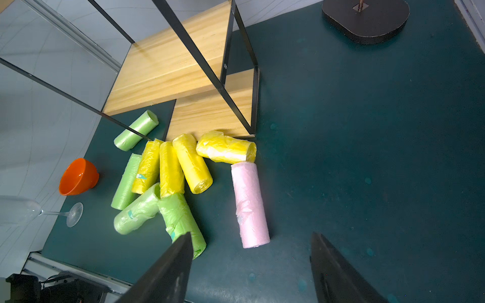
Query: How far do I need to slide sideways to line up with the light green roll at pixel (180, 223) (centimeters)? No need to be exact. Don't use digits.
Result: Fourteen centimetres to the left.
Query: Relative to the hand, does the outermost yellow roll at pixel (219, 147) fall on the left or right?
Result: Left.
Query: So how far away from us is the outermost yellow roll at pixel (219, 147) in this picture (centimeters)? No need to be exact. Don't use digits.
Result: Thirty-seven centimetres.
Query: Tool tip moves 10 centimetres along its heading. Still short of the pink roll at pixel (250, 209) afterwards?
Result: Yes.
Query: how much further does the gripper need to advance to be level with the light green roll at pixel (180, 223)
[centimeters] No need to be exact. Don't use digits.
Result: Eighteen centimetres.
